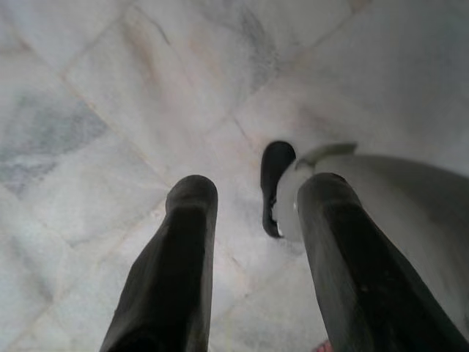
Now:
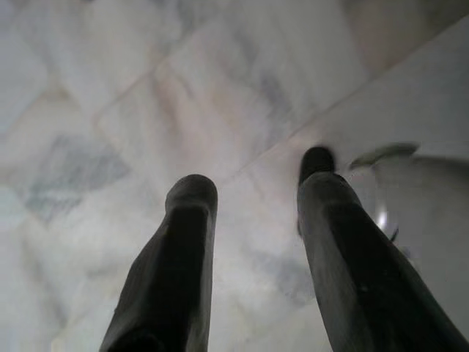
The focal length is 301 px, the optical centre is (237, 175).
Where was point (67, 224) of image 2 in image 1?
[43, 192]
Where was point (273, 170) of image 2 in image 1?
[260, 115]
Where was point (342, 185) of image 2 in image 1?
on the gripper
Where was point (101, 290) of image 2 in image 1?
[87, 260]
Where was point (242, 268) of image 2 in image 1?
[236, 222]
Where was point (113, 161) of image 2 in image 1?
[87, 119]
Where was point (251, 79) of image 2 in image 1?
[230, 19]
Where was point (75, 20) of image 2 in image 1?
out of view
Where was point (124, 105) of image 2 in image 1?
[95, 56]
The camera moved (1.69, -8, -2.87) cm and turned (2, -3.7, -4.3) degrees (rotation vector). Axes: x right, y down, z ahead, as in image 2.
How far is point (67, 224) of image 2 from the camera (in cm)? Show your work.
Same point in image 1: (43, 192)
Lens distortion: small
With the camera's turn undone = (43, 192) rotated by (-2, 3.7, 4.3) degrees = (68, 188)
Disparity in y = 188 - 224 = -36 px
Pixels from centre = 188 - 175 = 13 px
Depth = (focal length * move down - pixels from centre * move ahead) / disparity = (301 * (-8) - 13 * (-2.87)) / (-36) = (-2408 - (-37.31)) / (-36) = -2370.69 / (-36) = 65.9 cm
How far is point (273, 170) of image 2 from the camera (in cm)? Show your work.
Same point in image 1: (260, 115)
Lens distortion: small
With the camera's turn undone = (260, 115) rotated by (-2, 3.7, 4.3) degrees = (284, 128)
Disparity in y = 128 - 170 = -42 px
Pixels from centre = 128 - 175 = -47 px
Depth = (focal length * move down - pixels from centre * move ahead) / disparity = (301 * (-8) - (-47) * (-2.87)) / (-42) = (-2408 - 134.89) / (-42) = -2542.89 / (-42) = 60.5 cm
